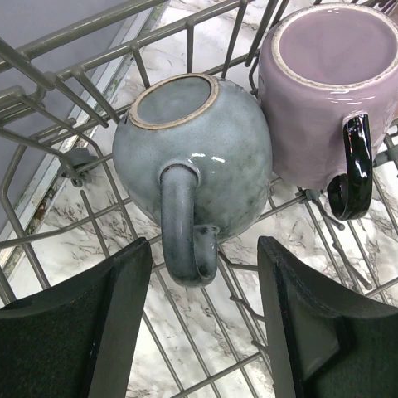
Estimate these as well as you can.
> What distance is the grey-teal mug @ x=201, y=141 from the camera at?
Approximately 16.0 centimetres.
> Does pixel x=211, y=244 appear deeper in the image than pixel x=224, y=317?
No.
> Which is nearest the camera out of pixel x=146, y=159 and pixel x=232, y=382?
Pixel x=146, y=159.
